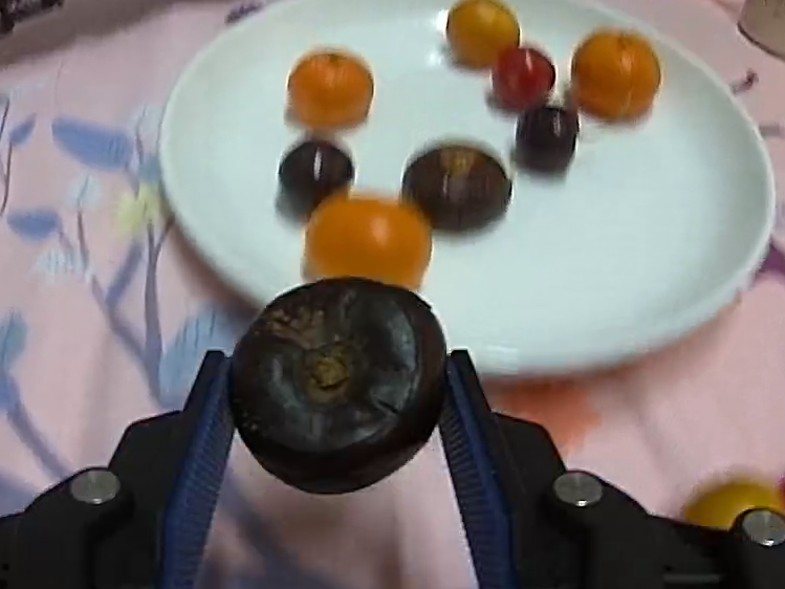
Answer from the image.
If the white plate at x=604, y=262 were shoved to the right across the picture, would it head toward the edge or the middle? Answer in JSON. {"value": "the edge"}
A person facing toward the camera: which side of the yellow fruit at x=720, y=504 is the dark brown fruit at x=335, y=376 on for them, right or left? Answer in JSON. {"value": "right"}
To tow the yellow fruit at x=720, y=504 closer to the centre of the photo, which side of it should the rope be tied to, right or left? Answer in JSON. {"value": "left"}
